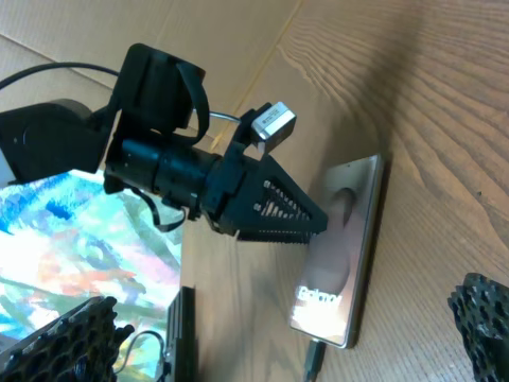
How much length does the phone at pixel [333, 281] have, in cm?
15.9

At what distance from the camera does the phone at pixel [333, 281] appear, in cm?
28.4

